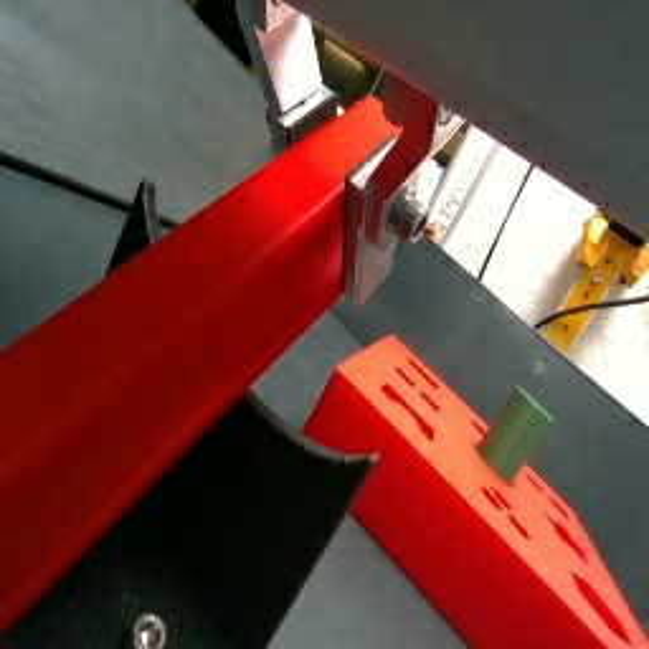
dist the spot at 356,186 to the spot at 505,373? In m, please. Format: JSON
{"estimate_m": 0.439}
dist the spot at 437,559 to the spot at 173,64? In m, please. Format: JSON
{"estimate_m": 0.425}
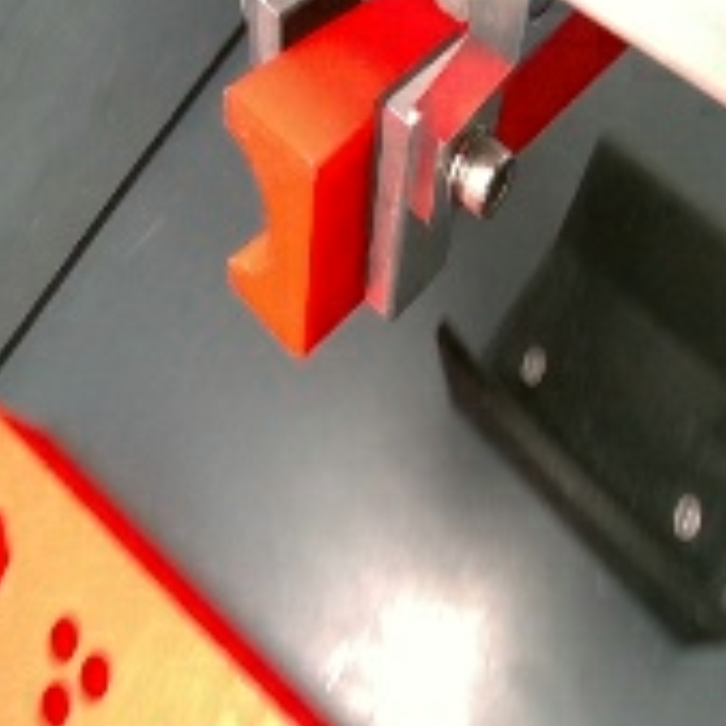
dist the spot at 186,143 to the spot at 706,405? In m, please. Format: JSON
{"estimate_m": 0.287}
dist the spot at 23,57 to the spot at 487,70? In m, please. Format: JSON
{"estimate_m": 0.322}
